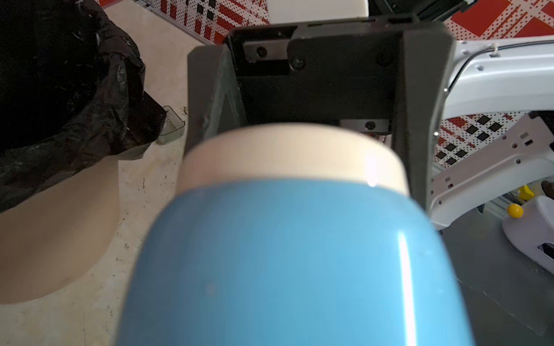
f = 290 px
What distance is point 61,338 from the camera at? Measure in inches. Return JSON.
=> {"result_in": 14.7}
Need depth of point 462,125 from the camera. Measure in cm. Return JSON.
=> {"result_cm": 69.6}
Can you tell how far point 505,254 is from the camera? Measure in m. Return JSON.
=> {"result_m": 0.692}
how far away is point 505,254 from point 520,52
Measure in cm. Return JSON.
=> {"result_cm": 62.1}
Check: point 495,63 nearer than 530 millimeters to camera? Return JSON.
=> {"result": true}
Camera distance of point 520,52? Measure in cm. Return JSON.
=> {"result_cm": 24.0}
